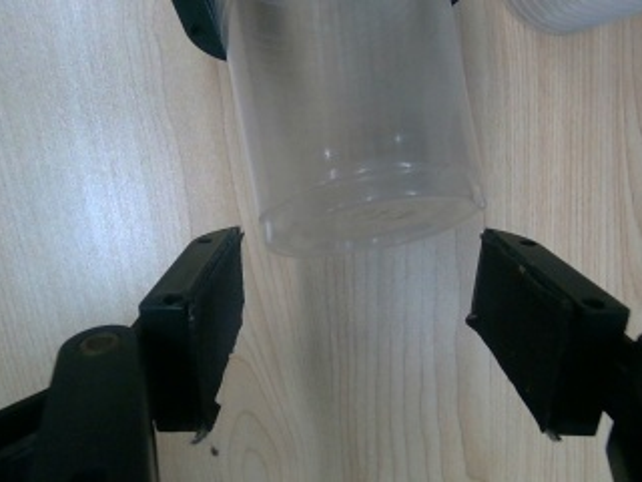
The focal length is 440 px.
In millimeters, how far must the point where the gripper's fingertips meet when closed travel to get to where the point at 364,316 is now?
105

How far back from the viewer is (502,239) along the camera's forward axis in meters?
0.097

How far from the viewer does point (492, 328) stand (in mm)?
97

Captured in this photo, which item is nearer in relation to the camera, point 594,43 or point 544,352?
point 544,352

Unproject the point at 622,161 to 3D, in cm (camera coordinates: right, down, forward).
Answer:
(15.3, -4.0, 22.2)

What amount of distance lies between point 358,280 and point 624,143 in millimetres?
152

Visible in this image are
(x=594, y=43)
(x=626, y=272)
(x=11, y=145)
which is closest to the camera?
(x=11, y=145)

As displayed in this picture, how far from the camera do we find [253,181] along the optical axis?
184mm

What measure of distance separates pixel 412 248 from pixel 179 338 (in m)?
0.155

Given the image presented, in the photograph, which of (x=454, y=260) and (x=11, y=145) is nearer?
(x=11, y=145)

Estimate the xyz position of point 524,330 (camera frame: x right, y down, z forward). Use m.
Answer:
(0.039, 0.017, 0.084)

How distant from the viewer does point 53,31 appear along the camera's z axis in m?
0.162

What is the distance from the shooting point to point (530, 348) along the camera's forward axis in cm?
8.2

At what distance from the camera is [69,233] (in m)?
0.179

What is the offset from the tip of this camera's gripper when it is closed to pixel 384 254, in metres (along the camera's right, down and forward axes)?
(0.022, -0.002, 0.095)

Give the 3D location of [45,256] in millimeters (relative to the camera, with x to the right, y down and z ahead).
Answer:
(-115, 6, 179)

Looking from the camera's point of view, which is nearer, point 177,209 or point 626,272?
point 177,209

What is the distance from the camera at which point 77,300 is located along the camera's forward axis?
185mm

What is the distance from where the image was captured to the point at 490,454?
0.245 meters

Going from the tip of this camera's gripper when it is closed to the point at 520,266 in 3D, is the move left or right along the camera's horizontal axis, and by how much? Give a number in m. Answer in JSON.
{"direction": "right", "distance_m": 0.032}

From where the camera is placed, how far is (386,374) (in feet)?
0.727

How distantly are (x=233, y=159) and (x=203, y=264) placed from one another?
111 millimetres

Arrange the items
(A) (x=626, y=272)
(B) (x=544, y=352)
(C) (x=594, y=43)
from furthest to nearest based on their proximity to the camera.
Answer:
1. (A) (x=626, y=272)
2. (C) (x=594, y=43)
3. (B) (x=544, y=352)

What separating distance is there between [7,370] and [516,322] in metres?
0.205

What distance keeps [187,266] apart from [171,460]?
169 mm

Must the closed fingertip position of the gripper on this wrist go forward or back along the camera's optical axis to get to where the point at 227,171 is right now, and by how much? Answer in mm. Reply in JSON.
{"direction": "forward", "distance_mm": 73}

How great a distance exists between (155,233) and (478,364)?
0.573 feet
